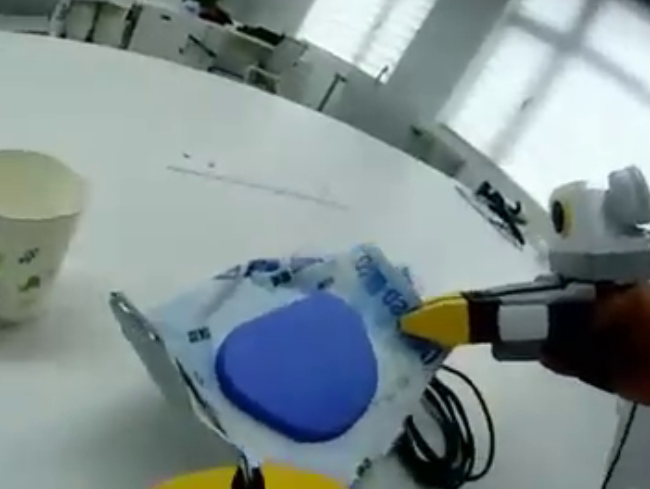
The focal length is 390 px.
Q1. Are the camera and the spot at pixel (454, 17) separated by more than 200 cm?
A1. Yes

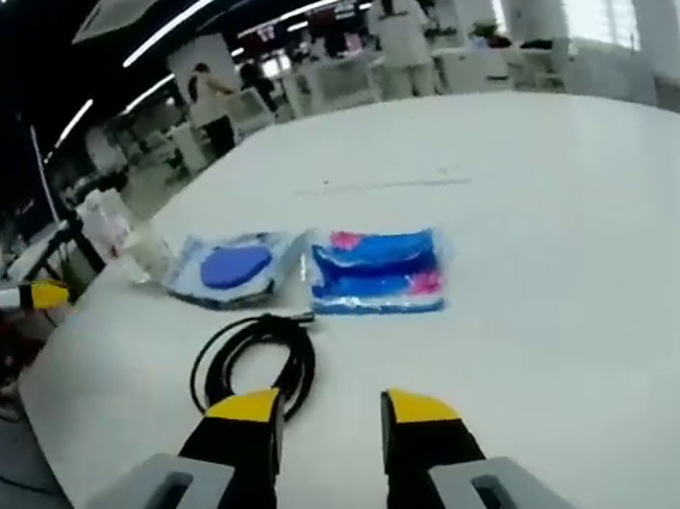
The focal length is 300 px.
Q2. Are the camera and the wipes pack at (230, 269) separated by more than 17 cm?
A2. Yes

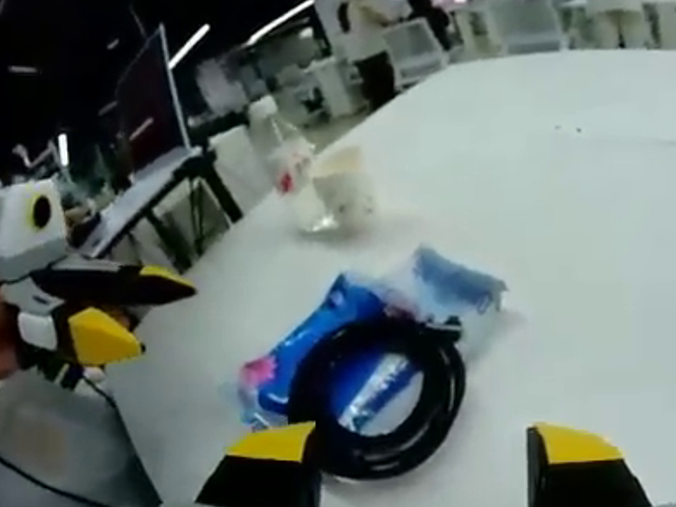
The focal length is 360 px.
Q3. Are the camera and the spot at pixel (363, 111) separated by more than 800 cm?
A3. No

